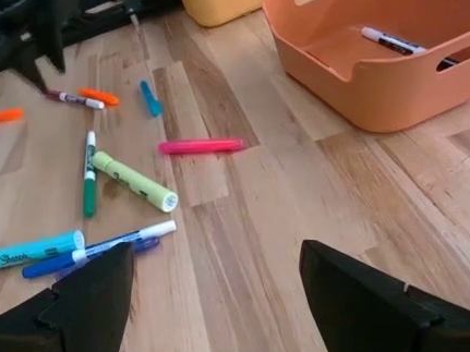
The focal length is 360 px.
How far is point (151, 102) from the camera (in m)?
0.435
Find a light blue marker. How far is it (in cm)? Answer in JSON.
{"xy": [12, 255], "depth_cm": 31.1}
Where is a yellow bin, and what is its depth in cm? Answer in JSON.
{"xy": [211, 15], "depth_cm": 53.5}
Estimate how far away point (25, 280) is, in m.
0.306
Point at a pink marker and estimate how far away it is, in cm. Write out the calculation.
Location: (189, 146)
Edge pixels: (158, 148), (243, 143)
Size in pixels = √((243 - 158)² + (148 - 143)²) = 85 px
Physical size ≈ 8.7 cm
Distance = focal length × physical size / size in pixels = 360 × 8.7 / 85 = 36.8 cm
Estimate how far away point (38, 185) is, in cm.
39.6
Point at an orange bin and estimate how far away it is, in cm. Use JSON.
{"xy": [388, 89], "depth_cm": 25.8}
